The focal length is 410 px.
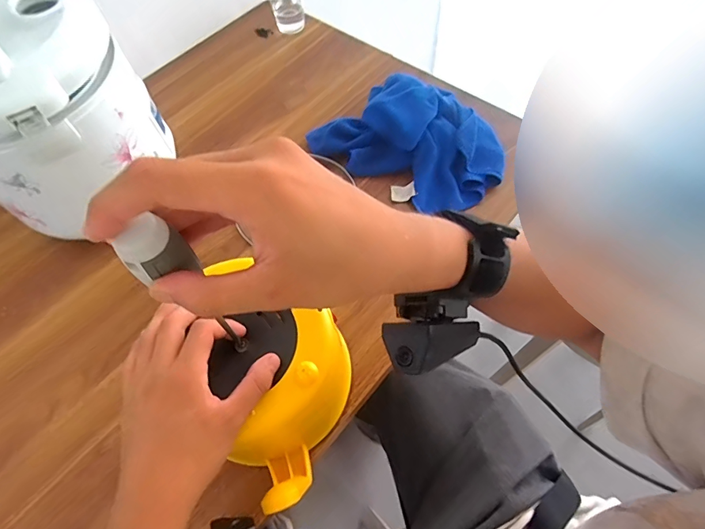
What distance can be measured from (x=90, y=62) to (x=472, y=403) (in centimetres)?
57.7

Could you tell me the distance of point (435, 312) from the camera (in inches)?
9.55

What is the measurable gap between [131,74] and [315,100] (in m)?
0.28

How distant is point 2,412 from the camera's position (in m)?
0.43

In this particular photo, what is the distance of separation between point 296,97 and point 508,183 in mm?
364

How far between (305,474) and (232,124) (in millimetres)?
527

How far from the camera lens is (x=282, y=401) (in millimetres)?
314

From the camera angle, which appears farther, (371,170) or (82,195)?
(371,170)

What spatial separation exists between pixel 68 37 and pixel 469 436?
2.000 ft

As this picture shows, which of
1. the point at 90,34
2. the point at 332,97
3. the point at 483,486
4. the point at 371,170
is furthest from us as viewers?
the point at 332,97

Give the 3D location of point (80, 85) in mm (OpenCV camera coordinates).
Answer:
(-254, -167, 384)

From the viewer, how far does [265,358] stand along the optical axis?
31.5 cm

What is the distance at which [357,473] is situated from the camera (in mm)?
1080

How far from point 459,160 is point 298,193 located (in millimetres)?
413

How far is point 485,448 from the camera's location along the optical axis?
0.51 metres

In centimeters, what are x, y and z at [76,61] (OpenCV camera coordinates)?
(-25.4, -18.7, 37.9)

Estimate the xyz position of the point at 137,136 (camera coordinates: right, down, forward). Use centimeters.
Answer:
(-24.1, -14.4, 46.1)

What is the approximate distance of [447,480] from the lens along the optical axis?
20.03 inches

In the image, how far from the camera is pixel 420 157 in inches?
21.27

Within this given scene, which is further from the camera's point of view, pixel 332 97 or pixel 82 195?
pixel 332 97

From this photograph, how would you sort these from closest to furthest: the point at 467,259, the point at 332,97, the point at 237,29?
the point at 467,259
the point at 332,97
the point at 237,29

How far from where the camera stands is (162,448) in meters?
0.26
